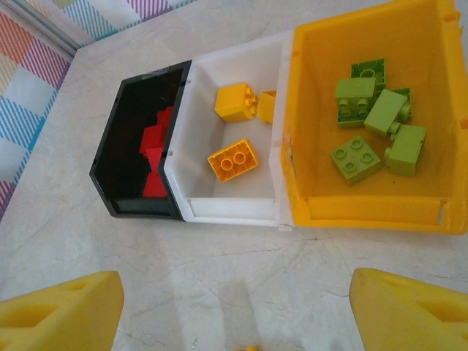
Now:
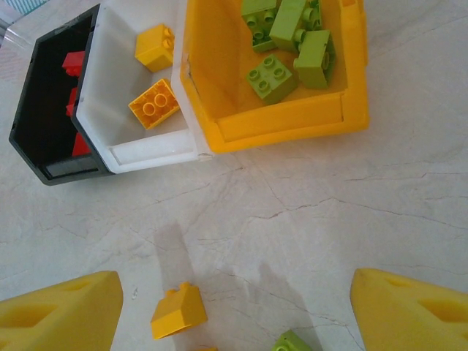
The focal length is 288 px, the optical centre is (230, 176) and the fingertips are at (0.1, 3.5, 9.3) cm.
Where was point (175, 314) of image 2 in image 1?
out of view
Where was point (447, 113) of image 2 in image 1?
out of view
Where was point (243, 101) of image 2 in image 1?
[321, 173]
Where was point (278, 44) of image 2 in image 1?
[368, 129]
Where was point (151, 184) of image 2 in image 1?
[218, 235]
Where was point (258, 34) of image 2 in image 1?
[346, 113]
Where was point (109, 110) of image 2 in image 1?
[190, 162]
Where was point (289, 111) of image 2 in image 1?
[383, 204]
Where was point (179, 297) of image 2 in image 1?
out of view
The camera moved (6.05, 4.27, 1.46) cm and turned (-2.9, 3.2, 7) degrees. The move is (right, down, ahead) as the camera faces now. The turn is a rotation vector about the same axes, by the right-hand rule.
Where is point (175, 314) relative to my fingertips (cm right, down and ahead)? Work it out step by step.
Same point in image 1: out of view, so can't triangulate
Depth by eye ≈ 21.4 cm
Right of the camera = (x − centre x) × depth / focal length = (175 − 230) × 21.4 / 288 = -4.1 cm
Down from the camera = (y − centre y) × depth / focal length = (314 − 176) × 21.4 / 288 = 10.3 cm
Offset = (right, down, depth) − fingertips = (-4.1, 10.3, 21.4) − (0.1, 3.5, 9.3) = (-4.2, 6.8, 12.1) cm
Between the fingers? no
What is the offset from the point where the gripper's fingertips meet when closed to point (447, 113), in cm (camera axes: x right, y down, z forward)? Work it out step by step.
Same point in image 1: out of view, so can't triangulate
Depth by eye ≈ 19.3 cm
Right of the camera ≈ 14.7 cm
Down from the camera ≈ -4.3 cm
Offset = (right, down, depth) − fingertips = (14.7, -4.3, 19.3) − (0.1, 3.5, 9.3) = (14.6, -7.8, 10.0) cm
Between the fingers? no
